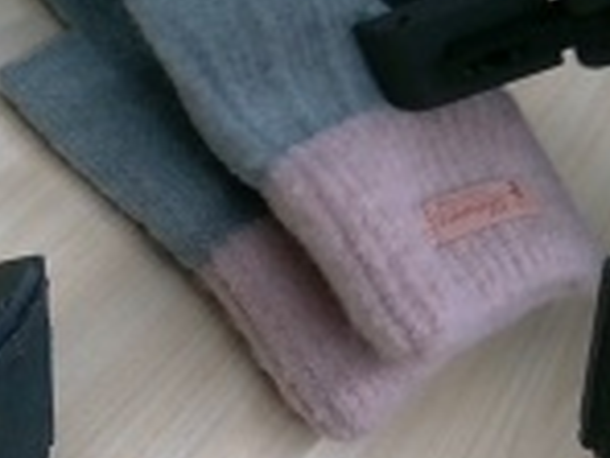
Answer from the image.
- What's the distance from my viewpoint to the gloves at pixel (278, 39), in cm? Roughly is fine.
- 19 cm
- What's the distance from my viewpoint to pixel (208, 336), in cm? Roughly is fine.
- 20 cm
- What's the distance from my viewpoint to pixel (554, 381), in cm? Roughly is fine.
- 26 cm
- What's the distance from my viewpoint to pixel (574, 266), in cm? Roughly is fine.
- 21 cm
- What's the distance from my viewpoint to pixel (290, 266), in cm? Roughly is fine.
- 20 cm
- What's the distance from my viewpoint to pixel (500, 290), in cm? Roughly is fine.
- 19 cm
